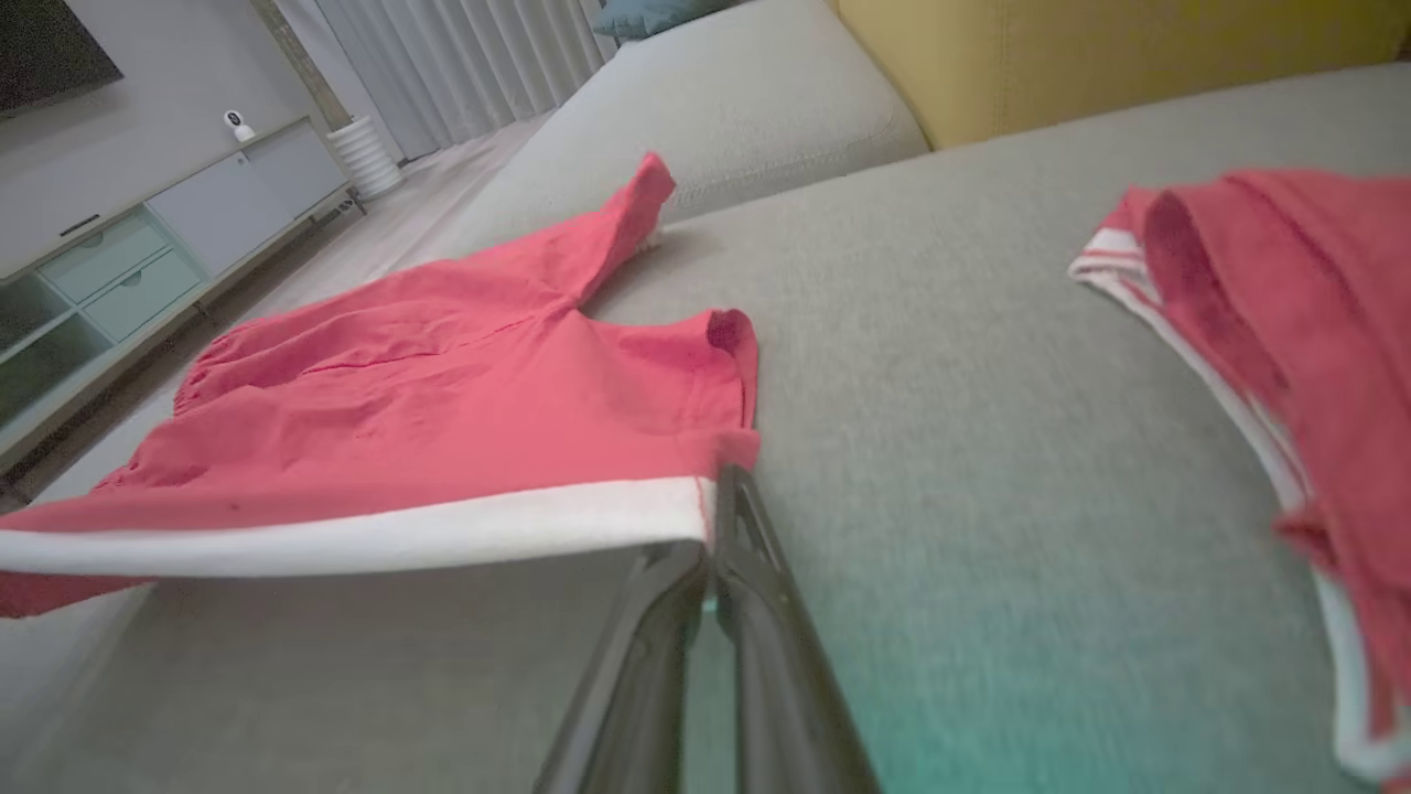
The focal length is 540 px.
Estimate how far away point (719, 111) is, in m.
0.57
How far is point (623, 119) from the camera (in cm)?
66.1
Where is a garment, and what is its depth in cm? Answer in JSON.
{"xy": [428, 422], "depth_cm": 20.8}
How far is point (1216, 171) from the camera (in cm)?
20.9
